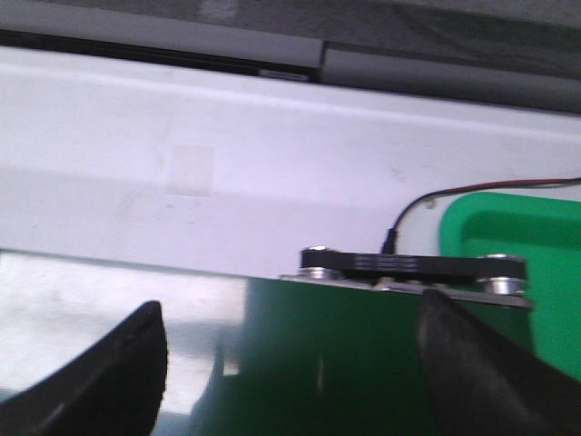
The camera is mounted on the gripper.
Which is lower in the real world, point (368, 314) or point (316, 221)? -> point (316, 221)
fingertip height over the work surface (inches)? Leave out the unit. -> 6.4
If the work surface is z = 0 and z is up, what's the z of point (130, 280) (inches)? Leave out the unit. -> 2.5
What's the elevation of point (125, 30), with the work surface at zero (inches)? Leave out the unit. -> 1.2
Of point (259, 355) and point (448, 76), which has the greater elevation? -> point (259, 355)
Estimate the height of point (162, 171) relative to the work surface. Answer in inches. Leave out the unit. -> 0.0
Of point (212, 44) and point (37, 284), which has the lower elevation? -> point (212, 44)
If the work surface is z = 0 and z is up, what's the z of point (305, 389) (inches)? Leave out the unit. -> 2.3
